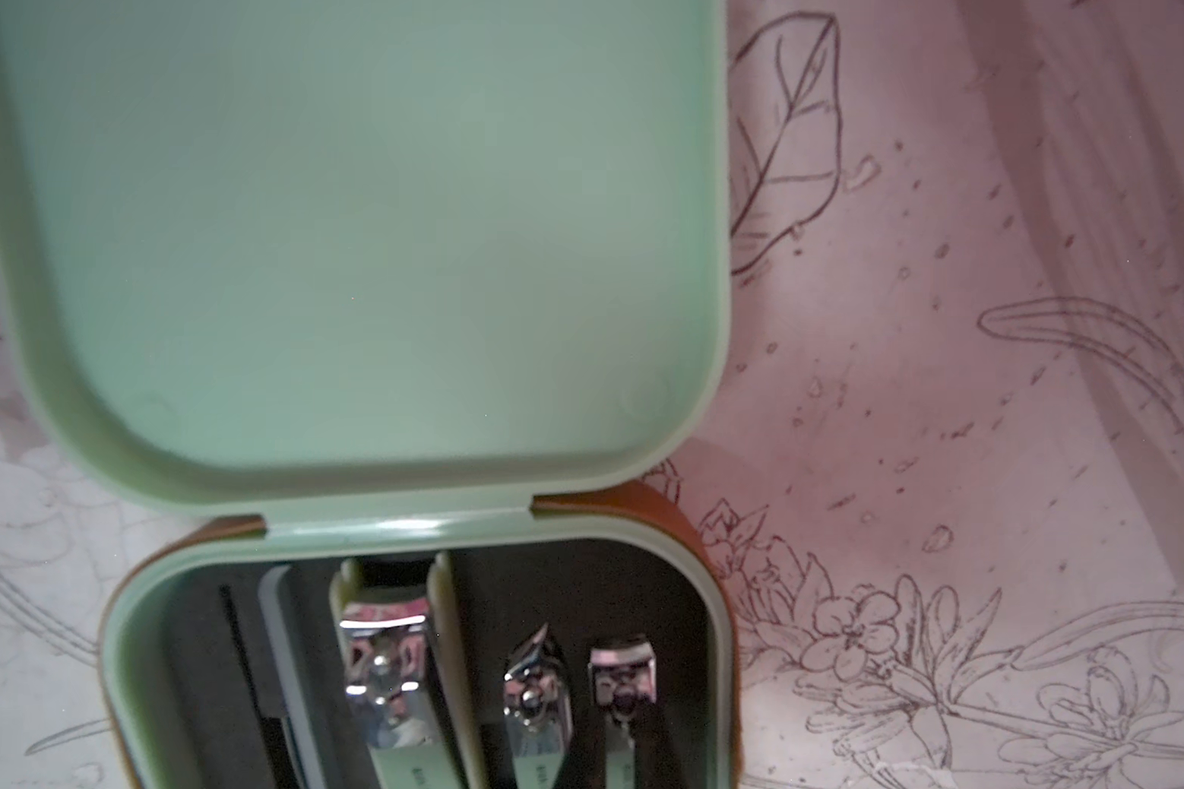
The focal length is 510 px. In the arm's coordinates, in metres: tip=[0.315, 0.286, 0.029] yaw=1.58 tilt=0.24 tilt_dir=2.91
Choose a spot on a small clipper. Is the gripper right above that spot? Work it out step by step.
Small clipper: pixel (622, 671)
Spot straight below the gripper: (618, 669)
Error right in the picture ≈ 0.000 m
Error up in the picture ≈ 0.012 m
Picture right, in the arm's axes = (cos(yaw), sin(yaw)) = (cos(1.58), sin(1.58)) = (-0.009, 1.000)
Picture up, in the arm's axes = (-sin(yaw), cos(yaw)) = (-1.000, -0.009)
Move = error right * picture right + error up * picture up = 0.000 * (-0.009, 1.000) + 0.012 * (-1.000, -0.009) = (-0.012, 0.000) m
Target = tip + move = (0.315, 0.286) + (-0.012, 0.000) = (0.303, 0.286) m
Distance to move = sqrt((-0.012)^2 + 0.000^2) = 0.012 m
Lined up (within 0.02 m)? 0.012 < 0.02, so yes
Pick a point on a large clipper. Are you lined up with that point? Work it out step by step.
Large clipper: pixel (406, 711)
Spot straight below the gripper: (618, 669)
Error right in the picture ≈ -0.037 m
Error up in the picture ≈ 0.009 m, after correcting for the viewing angle (in raw pixels, the point is below the landing spot)
Picture right, in the arm's axes = (cos(yaw), sin(yaw)) = (cos(1.58), sin(1.58)) = (-0.009, 1.000)
Picture up, in the arm's axes = (-sin(yaw), cos(yaw)) = (-1.000, -0.009)
Move = error right * picture right + error up * picture up = -0.037 * (-0.009, 1.000) + 0.009 * (-1.000, -0.009) = (-0.009, -0.037) m
Target = tip + move = (0.315, 0.286) + (-0.009, -0.037) = (0.306, 0.249) m
Distance to move = sqrt((-0.009)^2 + (-0.037)^2) = 0.038 m
Lined up (within 0.02 m)? 0.038 >= 0.02, so no
